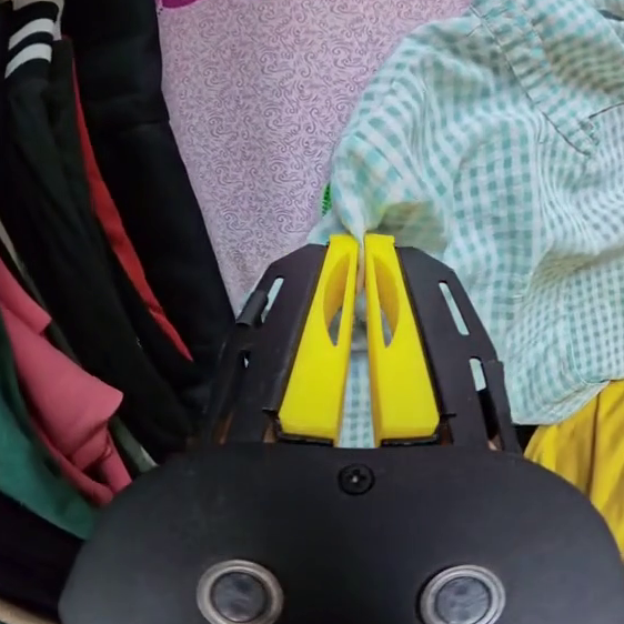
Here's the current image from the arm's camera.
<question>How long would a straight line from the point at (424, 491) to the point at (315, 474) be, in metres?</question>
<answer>Approx. 0.020 metres</answer>
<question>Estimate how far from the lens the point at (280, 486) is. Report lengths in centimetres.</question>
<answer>Approx. 5.5 centimetres</answer>
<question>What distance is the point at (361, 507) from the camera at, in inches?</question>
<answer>Approx. 2.0 inches</answer>
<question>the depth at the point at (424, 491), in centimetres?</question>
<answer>Approx. 5.2 centimetres</answer>
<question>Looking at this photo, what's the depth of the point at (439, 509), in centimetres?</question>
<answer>Approx. 4.9 centimetres</answer>
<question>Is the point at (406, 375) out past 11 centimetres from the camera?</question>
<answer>No</answer>
